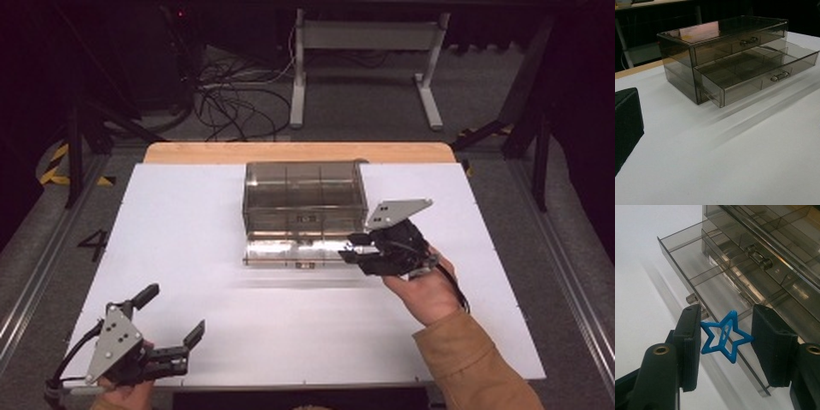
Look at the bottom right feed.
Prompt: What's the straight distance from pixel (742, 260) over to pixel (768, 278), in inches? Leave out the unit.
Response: 1.7

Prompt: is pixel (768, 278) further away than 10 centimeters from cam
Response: Yep

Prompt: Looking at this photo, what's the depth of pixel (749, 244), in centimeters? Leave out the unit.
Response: 21.4

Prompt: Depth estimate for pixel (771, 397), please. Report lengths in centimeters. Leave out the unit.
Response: 21.4

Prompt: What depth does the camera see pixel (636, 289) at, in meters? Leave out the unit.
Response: 0.272

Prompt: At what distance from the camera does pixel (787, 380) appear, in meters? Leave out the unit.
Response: 0.077

